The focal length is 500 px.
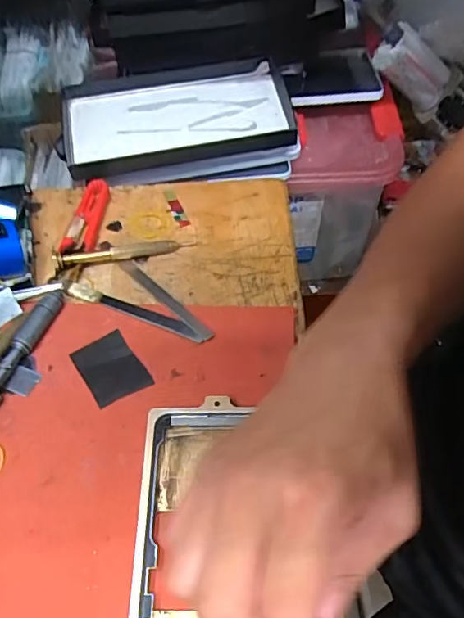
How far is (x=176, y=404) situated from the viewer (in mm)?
312

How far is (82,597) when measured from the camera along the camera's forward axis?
237 mm

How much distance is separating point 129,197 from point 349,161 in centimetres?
21.4

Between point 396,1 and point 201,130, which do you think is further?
point 396,1

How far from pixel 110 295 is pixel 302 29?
30.2 centimetres

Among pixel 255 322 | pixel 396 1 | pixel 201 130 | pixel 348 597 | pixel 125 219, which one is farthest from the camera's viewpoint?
pixel 396 1

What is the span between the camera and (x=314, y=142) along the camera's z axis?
21.68 inches

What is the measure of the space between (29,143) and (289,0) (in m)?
0.309

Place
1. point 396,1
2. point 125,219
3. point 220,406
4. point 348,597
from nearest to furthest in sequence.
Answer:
1. point 348,597
2. point 220,406
3. point 125,219
4. point 396,1

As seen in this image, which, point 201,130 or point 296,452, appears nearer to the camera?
point 296,452

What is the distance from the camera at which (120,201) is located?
444mm

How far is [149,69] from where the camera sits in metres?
0.512

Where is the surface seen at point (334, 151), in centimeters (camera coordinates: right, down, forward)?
(9.9, -13.9, 54.2)

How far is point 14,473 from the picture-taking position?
0.282m

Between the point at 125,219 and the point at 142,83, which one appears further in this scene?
the point at 142,83

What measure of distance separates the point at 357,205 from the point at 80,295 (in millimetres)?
310

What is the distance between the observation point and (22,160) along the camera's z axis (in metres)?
0.634

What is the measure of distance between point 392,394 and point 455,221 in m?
0.136

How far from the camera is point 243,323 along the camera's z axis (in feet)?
1.169

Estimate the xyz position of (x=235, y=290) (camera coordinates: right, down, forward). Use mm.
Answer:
(3, -8, 384)

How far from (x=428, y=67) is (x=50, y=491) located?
57.1cm

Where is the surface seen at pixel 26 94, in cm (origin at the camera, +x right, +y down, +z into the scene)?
(-24.5, -23.8, 68.9)

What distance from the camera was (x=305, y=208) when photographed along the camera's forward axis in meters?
0.542
